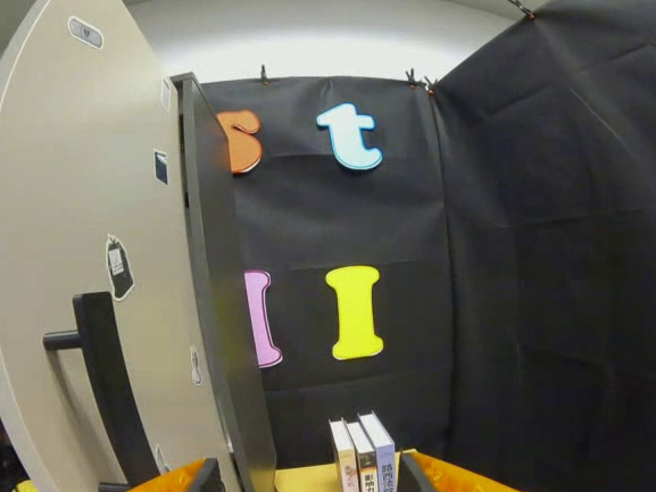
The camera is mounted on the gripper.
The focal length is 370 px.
Please report the distance between the lens and point column 304, row 233. Reply in plain English.

Estimated at 43.6 inches.

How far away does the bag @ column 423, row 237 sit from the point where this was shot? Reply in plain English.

No bag in view, so I can't say.

Can you tell how far point column 381, row 326 is from the camera? Reply in plain English.

I'd estimate 44.1 inches.

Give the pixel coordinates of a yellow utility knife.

This photo doesn't show any yellow utility knife.

Point to the open cabinet door.

column 82, row 255

